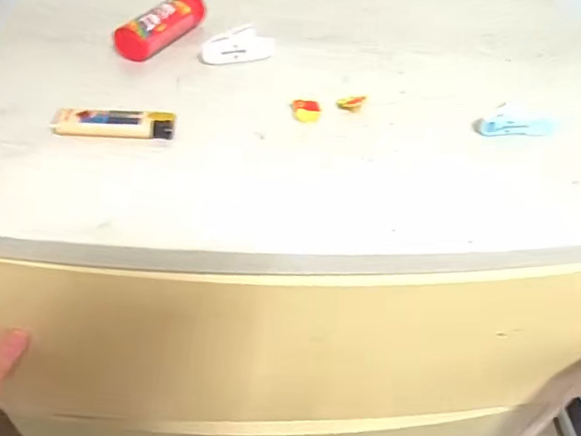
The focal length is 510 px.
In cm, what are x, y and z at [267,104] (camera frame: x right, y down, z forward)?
(-1.8, -8.9, 40.1)

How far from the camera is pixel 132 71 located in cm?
43.0

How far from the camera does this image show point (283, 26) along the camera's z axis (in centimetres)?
51.3

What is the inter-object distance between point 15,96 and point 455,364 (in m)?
0.457

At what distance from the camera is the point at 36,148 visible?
34.1cm

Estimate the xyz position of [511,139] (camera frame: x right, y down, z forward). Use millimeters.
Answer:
(169, -60, 387)

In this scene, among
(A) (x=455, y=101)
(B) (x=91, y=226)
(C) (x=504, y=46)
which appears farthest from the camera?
(C) (x=504, y=46)

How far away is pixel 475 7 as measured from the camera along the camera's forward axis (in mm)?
562

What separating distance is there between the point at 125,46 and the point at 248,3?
0.159 metres

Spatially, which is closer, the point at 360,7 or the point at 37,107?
the point at 37,107

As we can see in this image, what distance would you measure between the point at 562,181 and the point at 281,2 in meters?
0.339

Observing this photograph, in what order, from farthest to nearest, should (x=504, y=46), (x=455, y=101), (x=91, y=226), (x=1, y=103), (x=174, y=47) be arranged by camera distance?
(x=504, y=46)
(x=174, y=47)
(x=455, y=101)
(x=1, y=103)
(x=91, y=226)

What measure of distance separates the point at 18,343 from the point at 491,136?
0.388m

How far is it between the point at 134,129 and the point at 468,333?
36.6cm

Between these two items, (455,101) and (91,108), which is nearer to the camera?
(91,108)

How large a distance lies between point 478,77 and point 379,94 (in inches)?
3.80

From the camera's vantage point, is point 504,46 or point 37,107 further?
point 504,46

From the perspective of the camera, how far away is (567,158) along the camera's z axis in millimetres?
371

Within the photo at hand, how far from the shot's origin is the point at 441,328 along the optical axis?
0.519 metres

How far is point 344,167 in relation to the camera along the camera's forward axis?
1.233 ft

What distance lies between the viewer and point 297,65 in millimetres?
450

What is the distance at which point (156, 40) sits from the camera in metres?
0.438

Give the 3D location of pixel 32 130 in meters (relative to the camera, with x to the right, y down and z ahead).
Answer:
(-0.177, -0.060, 0.353)
